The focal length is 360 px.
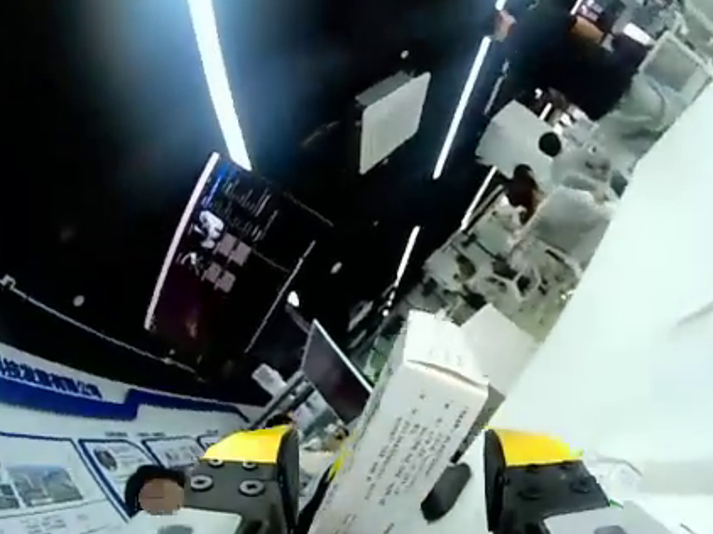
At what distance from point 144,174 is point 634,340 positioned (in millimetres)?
2463

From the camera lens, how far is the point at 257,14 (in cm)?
179.6

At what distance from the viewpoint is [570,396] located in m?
0.363

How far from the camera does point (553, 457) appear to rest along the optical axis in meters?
0.071

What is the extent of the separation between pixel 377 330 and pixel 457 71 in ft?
12.373

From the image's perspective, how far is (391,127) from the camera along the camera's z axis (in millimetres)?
3528

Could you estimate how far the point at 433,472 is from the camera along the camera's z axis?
0.100 m

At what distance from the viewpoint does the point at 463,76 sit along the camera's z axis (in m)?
3.945

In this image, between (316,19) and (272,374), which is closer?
(316,19)

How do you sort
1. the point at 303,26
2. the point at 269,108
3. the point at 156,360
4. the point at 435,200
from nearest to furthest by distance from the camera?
the point at 303,26 < the point at 269,108 < the point at 156,360 < the point at 435,200

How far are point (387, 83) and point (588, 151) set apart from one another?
196.9cm

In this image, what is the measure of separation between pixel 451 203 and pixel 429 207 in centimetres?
34.3

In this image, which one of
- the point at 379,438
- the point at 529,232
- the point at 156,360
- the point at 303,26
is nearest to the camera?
the point at 379,438

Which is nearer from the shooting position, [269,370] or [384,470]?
[384,470]

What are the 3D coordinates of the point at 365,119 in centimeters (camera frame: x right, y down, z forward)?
(6.8, -136.0, 310.0)

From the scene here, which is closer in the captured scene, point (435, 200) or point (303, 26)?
point (303, 26)

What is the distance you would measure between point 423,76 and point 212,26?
8.382 ft

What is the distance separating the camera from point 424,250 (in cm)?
540.2

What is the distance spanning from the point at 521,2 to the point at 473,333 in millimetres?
4153

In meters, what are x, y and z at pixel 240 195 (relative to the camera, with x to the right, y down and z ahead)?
(-0.276, -0.170, 0.809)

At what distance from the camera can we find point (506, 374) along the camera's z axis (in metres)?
1.843

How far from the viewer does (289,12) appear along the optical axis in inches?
76.77

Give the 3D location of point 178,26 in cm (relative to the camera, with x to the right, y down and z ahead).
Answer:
(-100.6, -130.3, 144.7)
